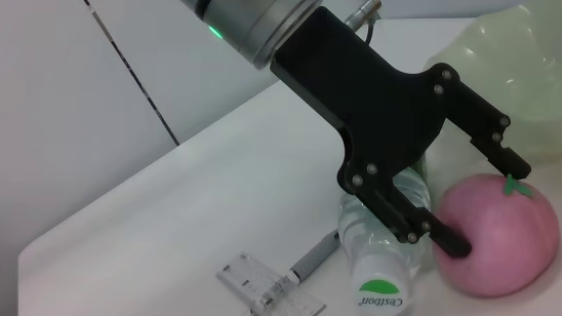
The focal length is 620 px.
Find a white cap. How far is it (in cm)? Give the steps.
Pixel: (380, 278)
Edges: (353, 285), (410, 285)
Span in pixels = 410 - 353 = 57 px
Actual span ~ 3.1 cm
Distance from the camera = focal length * actual span / span in pixels = 620 * 3.1 / 57 = 33.7 cm
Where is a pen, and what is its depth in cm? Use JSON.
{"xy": [316, 255], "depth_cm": 44.1}
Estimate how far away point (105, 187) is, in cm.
84.5
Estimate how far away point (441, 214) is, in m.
0.361
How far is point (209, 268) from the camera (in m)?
0.515
